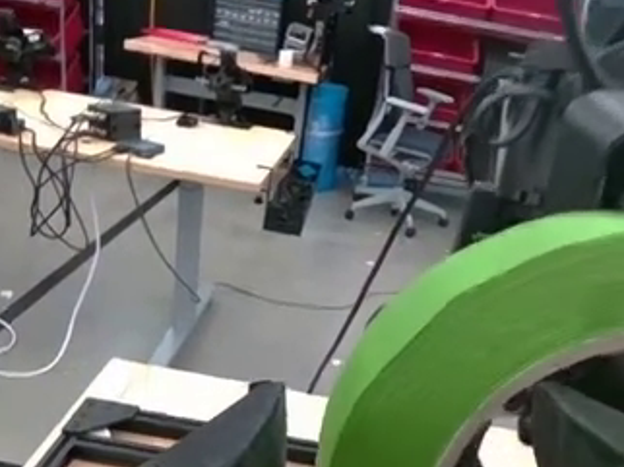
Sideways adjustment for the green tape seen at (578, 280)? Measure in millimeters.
27 millimeters right or so.
